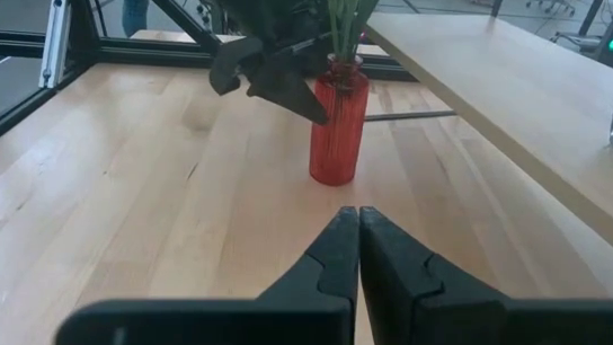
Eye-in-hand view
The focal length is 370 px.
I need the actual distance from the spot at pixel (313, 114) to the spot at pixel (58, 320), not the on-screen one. 25.5 centimetres
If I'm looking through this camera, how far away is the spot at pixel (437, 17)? 43.5 centimetres
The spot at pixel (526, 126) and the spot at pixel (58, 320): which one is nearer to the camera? the spot at pixel (526, 126)
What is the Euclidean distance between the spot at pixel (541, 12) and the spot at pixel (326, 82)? 479.7 centimetres
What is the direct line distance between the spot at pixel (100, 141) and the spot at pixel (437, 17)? 42.8 centimetres
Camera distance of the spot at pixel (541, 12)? 395.8 centimetres
